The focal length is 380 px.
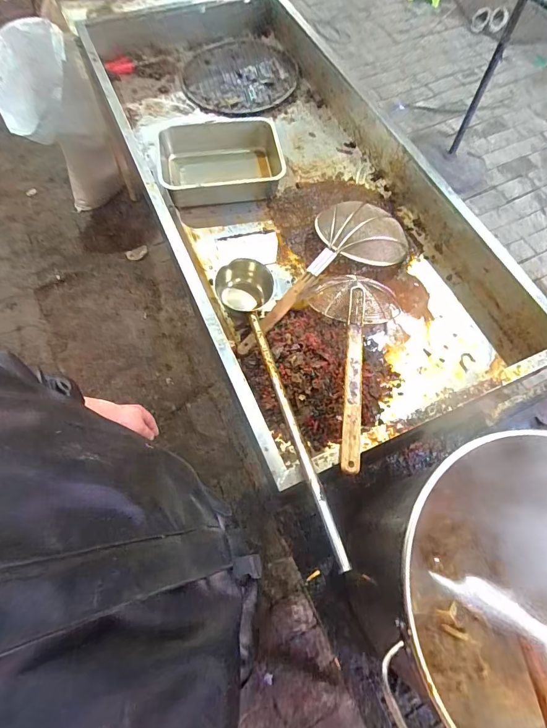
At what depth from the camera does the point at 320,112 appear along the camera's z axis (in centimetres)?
139.2

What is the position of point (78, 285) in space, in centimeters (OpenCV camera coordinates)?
(-91.6, -36.8, 177.9)

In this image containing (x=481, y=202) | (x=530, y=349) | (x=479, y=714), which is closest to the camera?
(x=479, y=714)

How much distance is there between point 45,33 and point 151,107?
1.897ft

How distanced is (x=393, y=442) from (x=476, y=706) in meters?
0.589

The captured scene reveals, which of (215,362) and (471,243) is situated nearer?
(471,243)

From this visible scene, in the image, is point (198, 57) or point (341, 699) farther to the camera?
point (198, 57)

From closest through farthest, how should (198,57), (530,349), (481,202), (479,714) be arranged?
(479,714)
(530,349)
(198,57)
(481,202)

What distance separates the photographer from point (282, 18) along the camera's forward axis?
4.318 ft

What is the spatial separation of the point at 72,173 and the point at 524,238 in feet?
8.133

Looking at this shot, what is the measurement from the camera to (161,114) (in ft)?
4.582

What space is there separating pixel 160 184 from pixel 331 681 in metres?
1.645

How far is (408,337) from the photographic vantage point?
1.015 metres

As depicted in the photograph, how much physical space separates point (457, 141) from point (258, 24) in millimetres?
1387

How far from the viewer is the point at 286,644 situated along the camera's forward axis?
1.285m

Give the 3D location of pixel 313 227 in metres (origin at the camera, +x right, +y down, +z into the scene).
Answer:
(0.123, -0.420, 1.163)

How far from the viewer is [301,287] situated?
3.438 ft

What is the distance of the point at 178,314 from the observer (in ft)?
5.749

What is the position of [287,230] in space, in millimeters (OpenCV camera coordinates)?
(43, -411, 1158)

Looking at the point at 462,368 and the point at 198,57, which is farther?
the point at 198,57

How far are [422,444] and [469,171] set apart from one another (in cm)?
186.0

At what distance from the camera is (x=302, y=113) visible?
139.2cm

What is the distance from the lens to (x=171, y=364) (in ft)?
5.459
